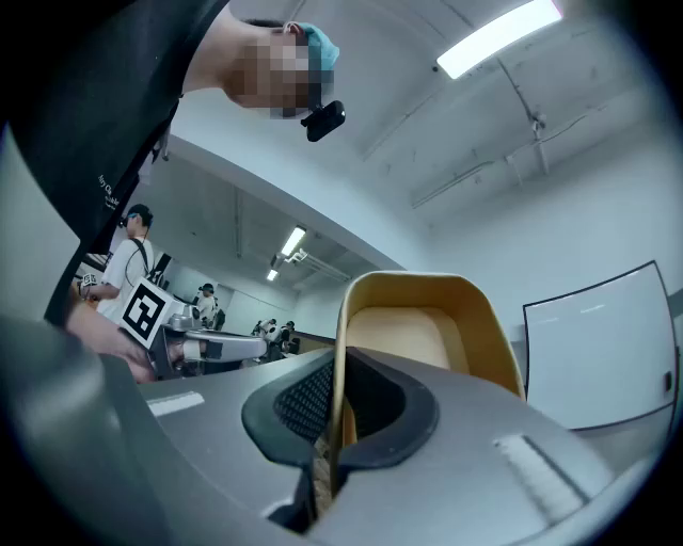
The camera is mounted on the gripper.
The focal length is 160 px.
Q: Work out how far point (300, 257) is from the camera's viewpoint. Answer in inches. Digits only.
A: 129.4
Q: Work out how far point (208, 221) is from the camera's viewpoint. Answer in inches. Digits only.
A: 142.2
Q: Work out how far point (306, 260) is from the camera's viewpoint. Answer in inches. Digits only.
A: 136.5
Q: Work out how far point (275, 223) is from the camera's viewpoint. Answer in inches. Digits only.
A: 121.2
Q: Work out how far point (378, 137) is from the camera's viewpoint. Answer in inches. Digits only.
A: 55.8
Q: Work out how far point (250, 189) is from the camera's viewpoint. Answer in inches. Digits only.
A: 40.1
